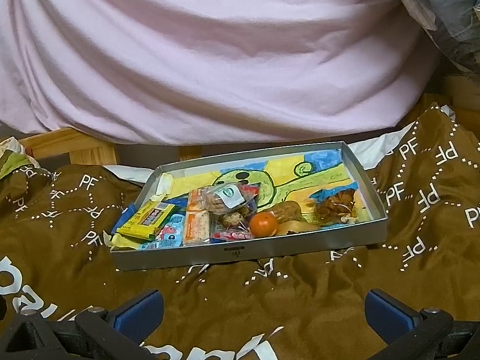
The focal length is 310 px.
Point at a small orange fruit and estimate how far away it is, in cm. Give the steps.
Location: (263, 225)
Edge pixels: (249, 225), (278, 223)
Span in the image = sqrt((278 - 249)^2 + (225 - 223)^2) = 29 px
Real span ≈ 3.5 cm
Depth = focal length * real span / span in the image = 310 * 3.5 / 29 = 37.4 cm
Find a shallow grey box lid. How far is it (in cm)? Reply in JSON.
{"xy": [244, 253], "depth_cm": 36.5}
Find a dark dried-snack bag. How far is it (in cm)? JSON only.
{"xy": [335, 201], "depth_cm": 39.7}
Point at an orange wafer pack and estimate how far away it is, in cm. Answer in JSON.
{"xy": [197, 226], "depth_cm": 39.6}
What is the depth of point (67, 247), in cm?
39.1
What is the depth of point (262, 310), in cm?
30.1
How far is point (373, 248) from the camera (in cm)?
36.8
